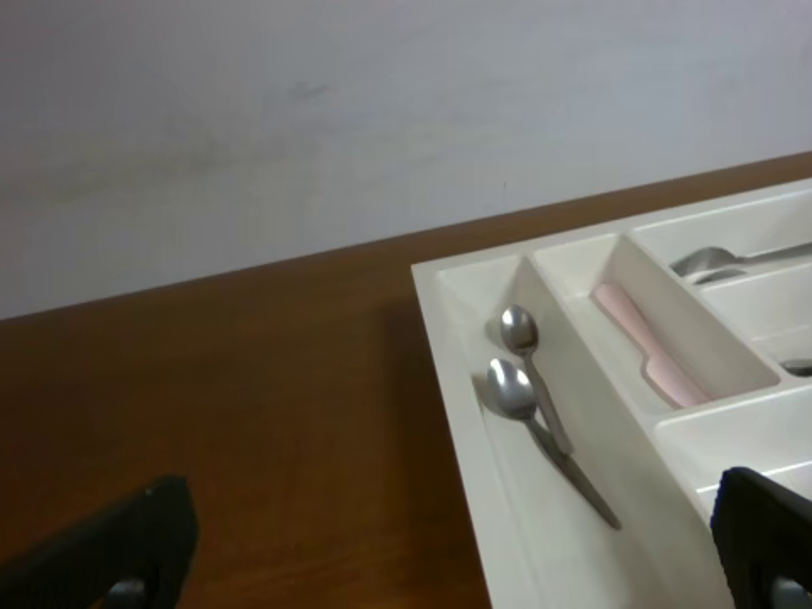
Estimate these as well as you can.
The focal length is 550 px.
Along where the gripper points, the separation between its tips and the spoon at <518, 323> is 0.286 m.
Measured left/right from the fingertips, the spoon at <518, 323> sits 0.044 m right.
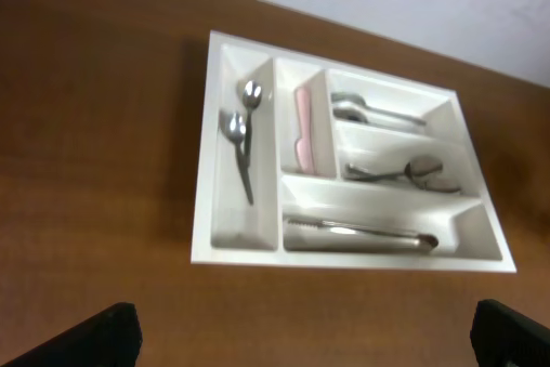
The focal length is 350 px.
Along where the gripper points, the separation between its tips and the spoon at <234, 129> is 0.384 m.
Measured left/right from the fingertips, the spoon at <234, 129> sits 0.098 m left.
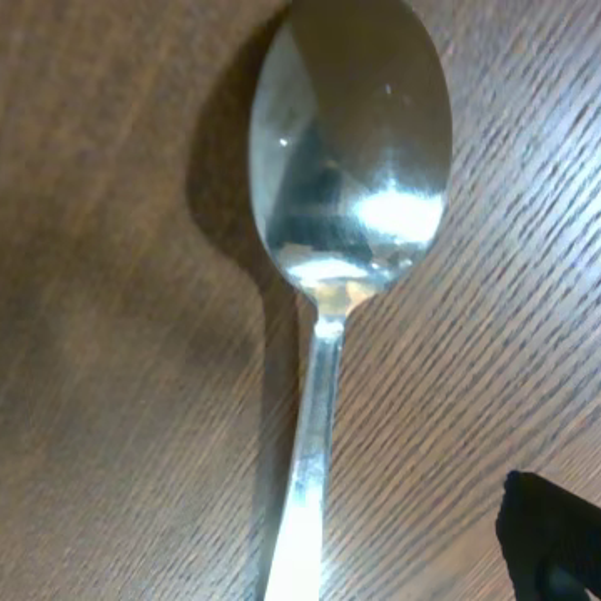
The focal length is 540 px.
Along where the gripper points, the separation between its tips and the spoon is 0.042 m.
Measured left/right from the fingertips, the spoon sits 0.023 m right.
